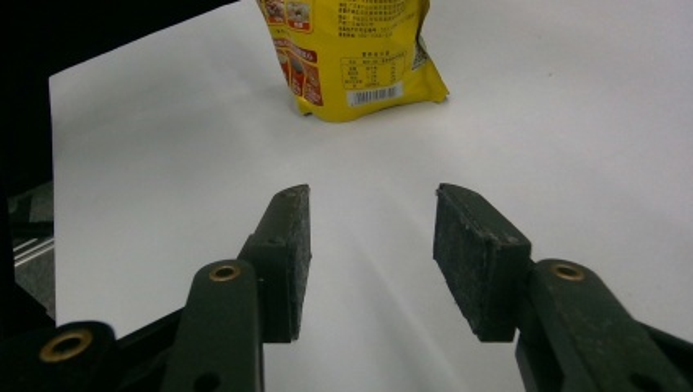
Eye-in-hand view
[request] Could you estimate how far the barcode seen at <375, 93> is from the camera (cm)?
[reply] Roughly 20.7 centimeters from the viewpoint.
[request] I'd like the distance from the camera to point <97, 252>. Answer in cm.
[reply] 19.6 centimeters.
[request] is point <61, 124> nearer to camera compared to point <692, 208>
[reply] No.
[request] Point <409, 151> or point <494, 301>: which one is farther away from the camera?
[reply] Point <409, 151> is farther.
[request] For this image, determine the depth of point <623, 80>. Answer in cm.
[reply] The camera is 21.2 centimeters from point <623, 80>.
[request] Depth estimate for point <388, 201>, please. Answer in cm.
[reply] Somewhere near 18.6 centimeters.
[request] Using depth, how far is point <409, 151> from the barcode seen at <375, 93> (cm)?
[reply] 3.9 centimeters
